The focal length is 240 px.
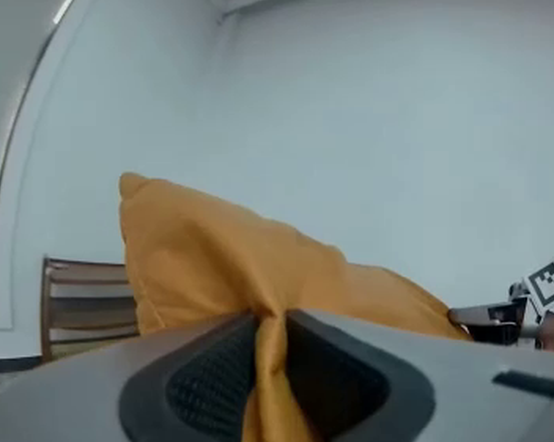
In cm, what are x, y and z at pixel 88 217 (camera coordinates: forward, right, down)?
(116.6, -109.3, 0.3)

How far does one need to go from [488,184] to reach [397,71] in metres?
0.669

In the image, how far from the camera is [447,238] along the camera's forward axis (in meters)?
0.824

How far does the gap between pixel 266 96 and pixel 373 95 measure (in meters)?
0.607

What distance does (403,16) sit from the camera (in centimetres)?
93.3

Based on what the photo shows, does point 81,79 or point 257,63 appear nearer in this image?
point 81,79

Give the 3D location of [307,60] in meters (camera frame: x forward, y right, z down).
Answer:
(1.171, 0.181, -0.914)

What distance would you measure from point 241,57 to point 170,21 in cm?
62.4

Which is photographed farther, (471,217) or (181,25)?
(181,25)

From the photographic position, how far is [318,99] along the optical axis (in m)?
1.124

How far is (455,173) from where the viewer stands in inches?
32.45

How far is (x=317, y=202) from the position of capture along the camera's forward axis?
1.084m

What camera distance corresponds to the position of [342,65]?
107.7 cm

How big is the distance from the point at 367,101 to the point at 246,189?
76.6cm

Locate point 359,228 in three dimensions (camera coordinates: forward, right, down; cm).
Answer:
(98.7, 35.3, 3.7)

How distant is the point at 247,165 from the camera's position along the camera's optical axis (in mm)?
1275

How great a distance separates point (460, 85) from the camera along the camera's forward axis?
81.6 cm

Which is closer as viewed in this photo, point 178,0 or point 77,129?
point 77,129

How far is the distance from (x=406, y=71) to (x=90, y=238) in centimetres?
193.8

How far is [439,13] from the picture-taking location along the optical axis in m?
0.842

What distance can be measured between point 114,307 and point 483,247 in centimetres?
183.4
